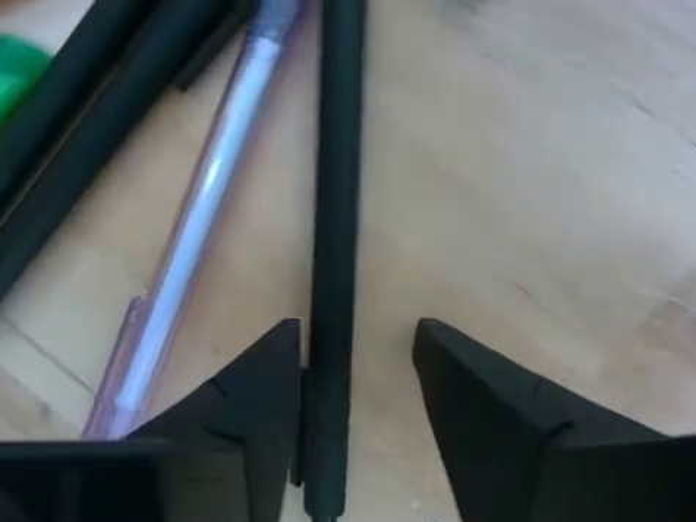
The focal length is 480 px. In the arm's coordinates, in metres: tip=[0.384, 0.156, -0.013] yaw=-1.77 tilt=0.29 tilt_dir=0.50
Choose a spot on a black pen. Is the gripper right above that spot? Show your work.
Black pen: pixel (186, 21)
Going straight down, the gripper lands at: (373, 346)
Error right in the picture: about -0.037 m
Error up in the picture: about 0.069 m
Picture right, in the arm's axes = (cos(yaw), sin(yaw)) = (cos(-1.77), sin(-1.77)) = (-0.198, -0.980)
Picture up, in the arm's axes = (-sin(yaw), cos(yaw)) = (0.980, -0.198)
Move = error right * picture right + error up * picture up = -0.037 * (-0.198, -0.980) + 0.069 * (0.980, -0.198) = (0.075, 0.023) m
Goal = tip + move = (0.384, 0.156) + (0.075, 0.023) = (0.459, 0.179) m
Length of the move = sqrt(0.075^2 + 0.023^2) = 0.078 m
Lined up (within 0.02 m)? 0.078 >= 0.02, so no
